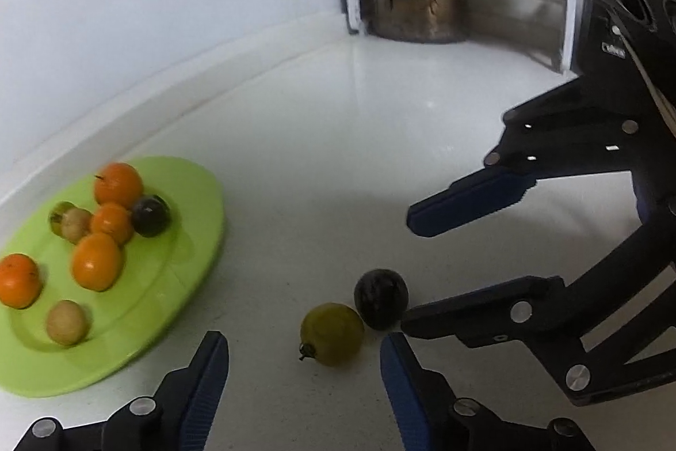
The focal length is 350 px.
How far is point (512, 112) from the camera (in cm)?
12.7
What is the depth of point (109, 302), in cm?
19.2
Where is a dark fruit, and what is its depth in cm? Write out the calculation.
Location: (379, 296)
Opposite edges: (359, 313), (404, 282)
Size in the image = √((404 - 359)² + (313 - 282)²) = 55 px
Physical size ≈ 2.5 cm
Depth = focal length × physical size / size in the image = 350 × 2.5 / 55 = 15.9 cm
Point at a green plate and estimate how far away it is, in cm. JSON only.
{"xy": [165, 267], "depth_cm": 20.1}
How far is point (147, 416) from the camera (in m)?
0.07
